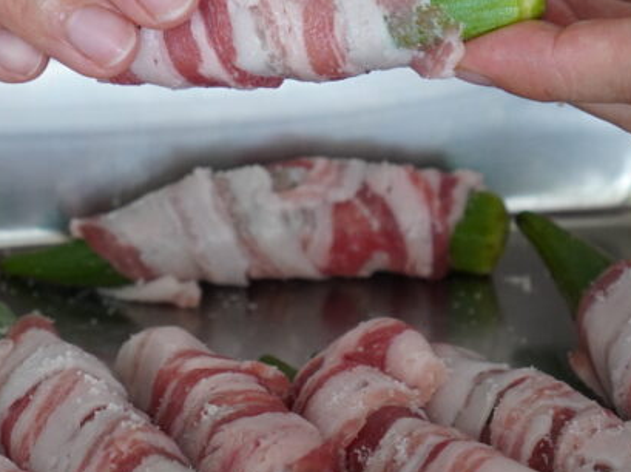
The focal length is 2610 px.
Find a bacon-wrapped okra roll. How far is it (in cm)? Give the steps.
Position in the image: (284, 229)
Opposite edges: (3, 262), (506, 210)
Span in pixels = sqrt((506 - 3)^2 + (262 - 210)^2) = 506 px
Physical span: about 10.6 cm
Depth = focal length * physical span / span in pixels = 2610 * 10.6 / 506 = 54.7 cm
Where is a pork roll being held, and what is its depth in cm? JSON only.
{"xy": [335, 13], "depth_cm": 47.2}
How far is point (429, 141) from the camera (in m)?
0.573
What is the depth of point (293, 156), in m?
0.571
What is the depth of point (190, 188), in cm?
55.2
